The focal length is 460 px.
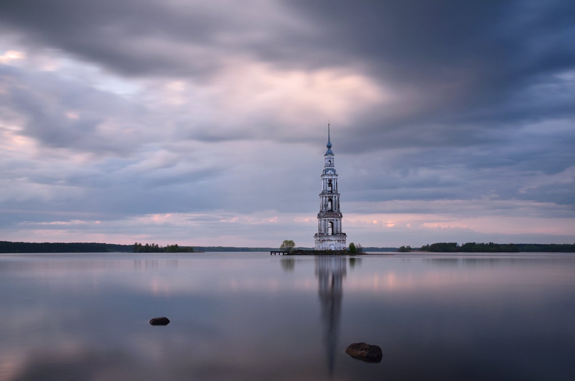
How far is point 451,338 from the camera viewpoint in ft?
69.6

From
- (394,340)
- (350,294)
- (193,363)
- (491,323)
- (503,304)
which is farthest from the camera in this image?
(350,294)

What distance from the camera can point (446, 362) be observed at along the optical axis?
17.2m

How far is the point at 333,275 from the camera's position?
63.4 metres

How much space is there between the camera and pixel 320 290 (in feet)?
141

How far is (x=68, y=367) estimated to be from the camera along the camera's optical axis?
656 inches

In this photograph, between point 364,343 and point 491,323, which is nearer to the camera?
point 364,343

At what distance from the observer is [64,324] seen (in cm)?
2552

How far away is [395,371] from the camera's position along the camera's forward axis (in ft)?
52.3

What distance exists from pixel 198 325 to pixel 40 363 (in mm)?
8747

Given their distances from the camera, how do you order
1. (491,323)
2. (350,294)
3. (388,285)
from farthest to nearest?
(388,285) → (350,294) → (491,323)

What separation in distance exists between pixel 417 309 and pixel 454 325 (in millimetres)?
5474

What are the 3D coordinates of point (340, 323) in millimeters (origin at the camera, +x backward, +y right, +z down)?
(-25172, 2916, 7259)

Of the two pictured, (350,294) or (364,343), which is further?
(350,294)

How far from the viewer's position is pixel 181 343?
20.3 metres

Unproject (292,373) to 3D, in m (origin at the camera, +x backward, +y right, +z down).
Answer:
(-15.82, 0.17, 6.28)

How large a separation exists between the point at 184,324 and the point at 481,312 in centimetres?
1861

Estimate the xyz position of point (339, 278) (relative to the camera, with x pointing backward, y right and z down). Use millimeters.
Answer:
(-57469, 6436, 10938)

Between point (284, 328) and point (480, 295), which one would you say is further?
point (480, 295)

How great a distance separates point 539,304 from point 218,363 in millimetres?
26641

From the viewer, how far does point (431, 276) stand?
203 ft

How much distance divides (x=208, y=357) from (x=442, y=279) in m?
43.5

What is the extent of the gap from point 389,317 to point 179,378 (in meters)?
15.1
